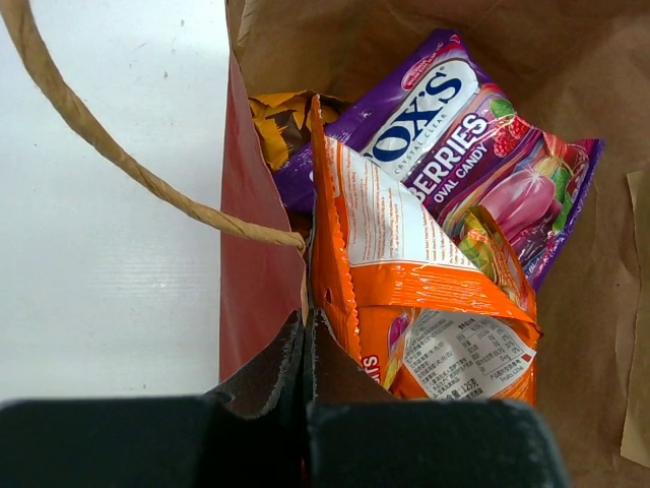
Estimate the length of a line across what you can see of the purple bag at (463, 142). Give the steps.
Actual span ≈ 13.1 cm
Opposite edges: (382, 82), (573, 223)
Span in the image = √((573 − 382)² + (223 − 82)²) = 237 px
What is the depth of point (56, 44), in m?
0.36
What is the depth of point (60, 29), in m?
0.37
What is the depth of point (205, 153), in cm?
37.4
